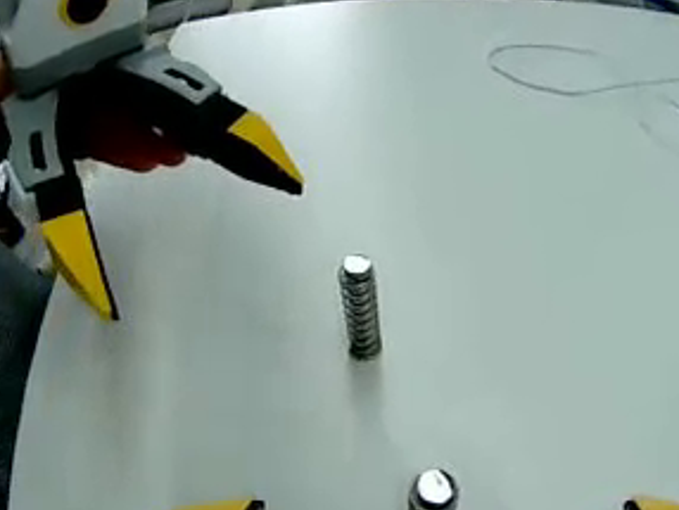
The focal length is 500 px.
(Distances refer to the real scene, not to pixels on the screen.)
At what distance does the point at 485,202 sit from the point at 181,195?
22.1cm

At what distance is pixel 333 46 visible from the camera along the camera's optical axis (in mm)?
577

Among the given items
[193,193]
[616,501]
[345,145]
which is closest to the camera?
[616,501]

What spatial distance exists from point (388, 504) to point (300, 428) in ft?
0.18

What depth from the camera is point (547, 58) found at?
0.54 metres

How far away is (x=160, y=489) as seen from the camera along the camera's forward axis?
200 mm

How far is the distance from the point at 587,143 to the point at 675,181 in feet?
0.27

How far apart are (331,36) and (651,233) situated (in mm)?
471

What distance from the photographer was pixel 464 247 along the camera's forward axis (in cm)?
29.7

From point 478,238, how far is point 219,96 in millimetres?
176

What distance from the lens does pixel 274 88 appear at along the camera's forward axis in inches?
19.33

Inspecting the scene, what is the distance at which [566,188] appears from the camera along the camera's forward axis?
33.6 centimetres

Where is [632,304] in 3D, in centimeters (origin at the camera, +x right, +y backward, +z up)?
(16.7, -25.2, -2.9)

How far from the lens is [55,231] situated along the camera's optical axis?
189 millimetres

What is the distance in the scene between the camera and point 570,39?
0.60 metres

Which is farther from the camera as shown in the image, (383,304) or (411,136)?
(411,136)

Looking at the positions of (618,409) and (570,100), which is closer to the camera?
(618,409)

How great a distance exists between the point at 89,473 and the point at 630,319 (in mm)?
298

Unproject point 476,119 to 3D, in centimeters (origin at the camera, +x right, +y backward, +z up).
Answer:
(11.7, -41.8, 12.0)

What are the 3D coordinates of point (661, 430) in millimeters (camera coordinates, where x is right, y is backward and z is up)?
(150, -192, -85)

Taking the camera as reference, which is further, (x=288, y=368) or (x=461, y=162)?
(x=461, y=162)

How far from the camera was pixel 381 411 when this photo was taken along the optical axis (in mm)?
222

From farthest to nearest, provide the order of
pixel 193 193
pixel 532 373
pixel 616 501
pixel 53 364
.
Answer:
1. pixel 193 193
2. pixel 53 364
3. pixel 532 373
4. pixel 616 501
